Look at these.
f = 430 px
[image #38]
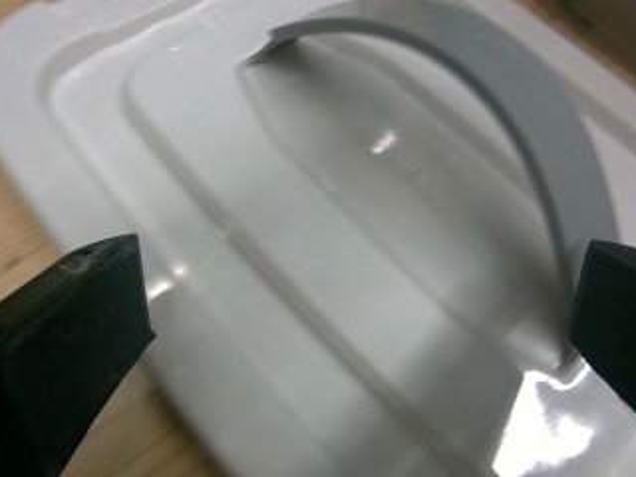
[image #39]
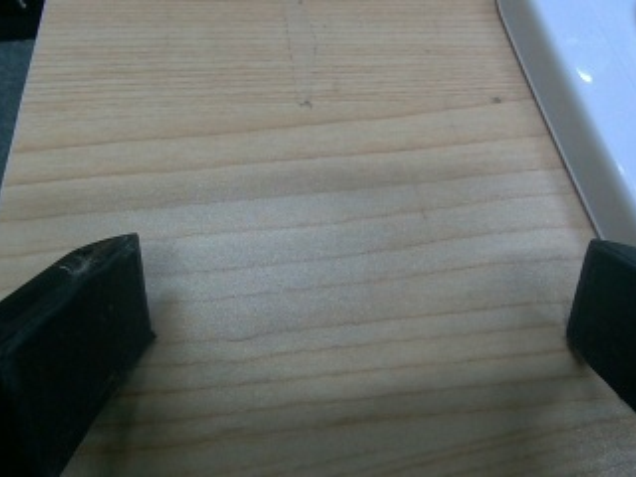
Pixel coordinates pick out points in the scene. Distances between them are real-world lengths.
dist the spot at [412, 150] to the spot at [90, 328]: 8.7 centimeters.
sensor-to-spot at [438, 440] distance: 8.7 centimeters.
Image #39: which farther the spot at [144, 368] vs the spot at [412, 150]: The spot at [412, 150].
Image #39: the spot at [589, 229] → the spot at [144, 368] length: 11.0 centimeters.
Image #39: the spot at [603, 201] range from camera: 10.8 centimeters.
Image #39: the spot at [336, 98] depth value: 12.4 centimeters.
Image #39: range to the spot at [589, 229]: 10.7 centimeters.
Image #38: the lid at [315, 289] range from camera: 11.9 centimeters.
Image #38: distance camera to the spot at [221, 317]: 11.4 centimeters.
